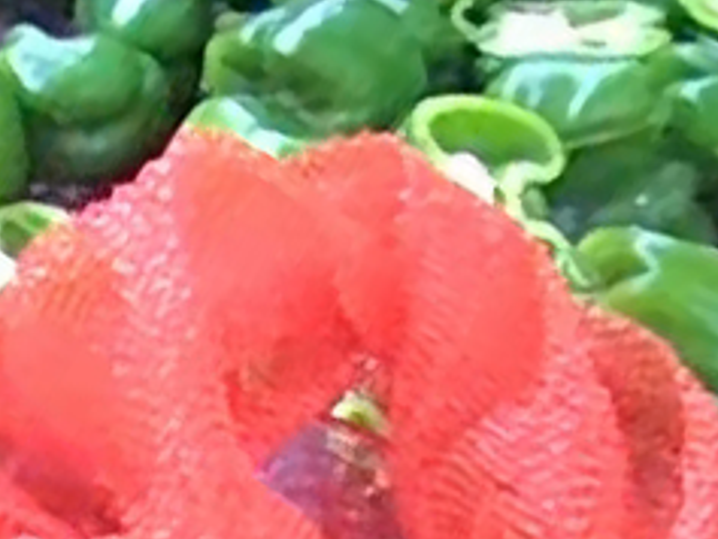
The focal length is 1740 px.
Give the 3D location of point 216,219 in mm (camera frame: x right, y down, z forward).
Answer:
(-49, -17, 592)

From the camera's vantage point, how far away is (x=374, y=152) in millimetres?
633

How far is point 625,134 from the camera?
850 mm

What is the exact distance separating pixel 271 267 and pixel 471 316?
73 mm

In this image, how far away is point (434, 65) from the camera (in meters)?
0.91

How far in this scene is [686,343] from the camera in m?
0.70

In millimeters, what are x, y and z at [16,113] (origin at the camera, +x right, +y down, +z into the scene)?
(-163, -74, 826)

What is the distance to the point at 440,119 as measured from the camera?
0.82 m

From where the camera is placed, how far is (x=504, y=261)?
62.8 cm

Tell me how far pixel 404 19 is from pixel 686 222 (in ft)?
0.56

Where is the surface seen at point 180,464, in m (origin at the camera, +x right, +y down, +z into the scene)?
(-0.051, 0.056, 0.493)

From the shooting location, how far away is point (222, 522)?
1.638 ft

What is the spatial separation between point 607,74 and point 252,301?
0.29 meters

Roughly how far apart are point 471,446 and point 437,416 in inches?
0.88

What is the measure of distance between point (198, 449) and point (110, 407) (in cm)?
9.7

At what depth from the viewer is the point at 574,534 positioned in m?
0.56

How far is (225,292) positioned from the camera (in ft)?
2.00
